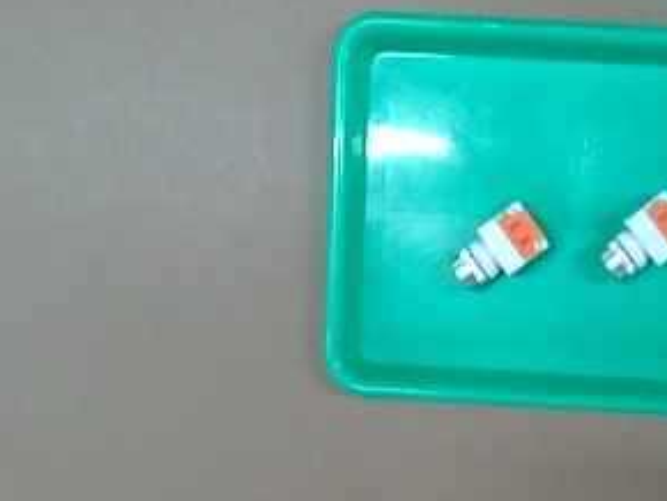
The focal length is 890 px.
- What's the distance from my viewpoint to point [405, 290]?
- 24.7 in
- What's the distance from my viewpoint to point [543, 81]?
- 23.8 in
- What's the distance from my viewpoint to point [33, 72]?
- 26.4 in
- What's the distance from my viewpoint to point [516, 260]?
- 23.0 in
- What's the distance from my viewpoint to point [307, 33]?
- 24.9 in
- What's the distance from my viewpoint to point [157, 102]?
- 25.8 in
